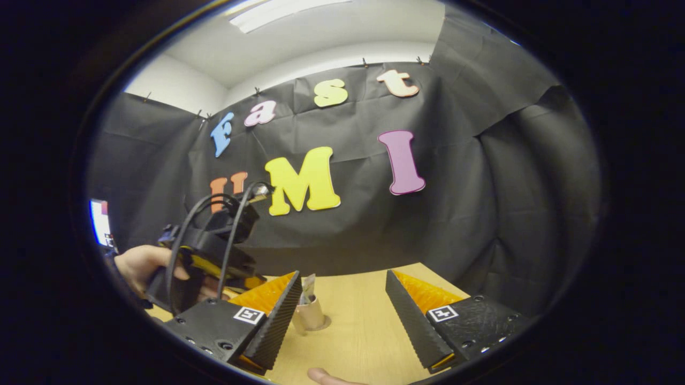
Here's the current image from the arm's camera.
[request] What is the distance between the camera and the spot at (357, 212) in millimetres? Answer in a sentence.
[reply] The estimated depth of the spot at (357, 212) from the camera is 674 millimeters.
[request] Distance, the spot at (290, 81) to the spot at (427, 197) in millimetres? Answer in a sentence.
[reply] The distance of the spot at (290, 81) from the spot at (427, 197) is about 1264 millimeters.
[request] Need the closer of the spot at (427, 197) and the spot at (281, 116) to the camera. Answer in a sentence.
[reply] Looking at the spot at (427, 197) and the spot at (281, 116), the camera sits closer to the spot at (427, 197).
